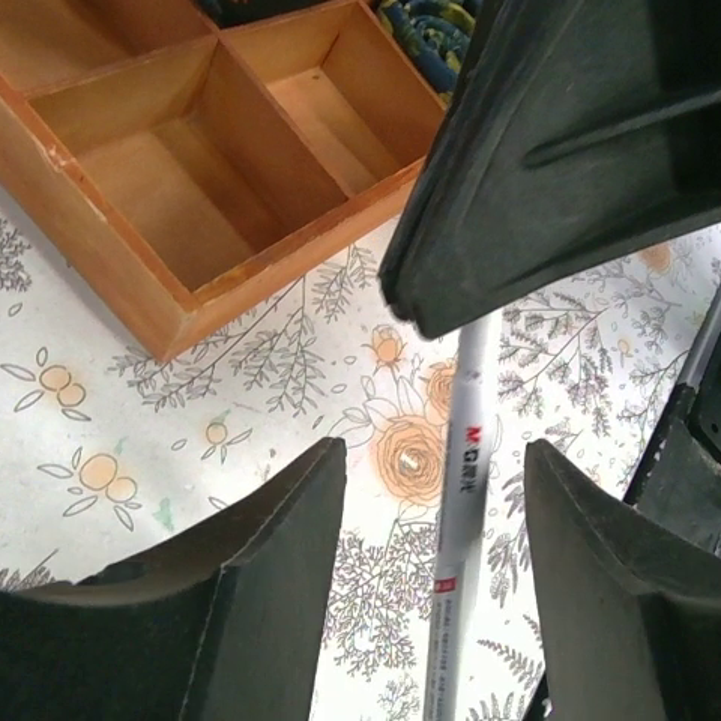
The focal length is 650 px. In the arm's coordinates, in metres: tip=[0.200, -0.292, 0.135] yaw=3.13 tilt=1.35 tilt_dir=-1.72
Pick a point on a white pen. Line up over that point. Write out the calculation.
White pen: pixel (470, 434)
Going straight down, the gripper lands at: (433, 451)
Error right in the picture ≈ -0.004 m
Error up in the picture ≈ -0.002 m
Picture right, in the arm's axes = (cos(yaw), sin(yaw)) = (cos(3.13), sin(3.13)) = (-1.000, 0.012)
Picture up, in the arm's axes = (-sin(yaw), cos(yaw)) = (-0.012, -1.000)
Move = error right * picture right + error up * picture up = -0.004 * (-1.000, 0.012) + (-0.002) * (-0.012, -1.000) = (0.004, 0.002) m
Target = tip + move = (0.200, -0.292) + (0.004, 0.002) = (0.204, -0.290) m
Length of the move = sqrt(0.004^2 + 0.002^2) = 0.004 m
Lined up already (within 0.02 m)? 0.004 < 0.02, so yes
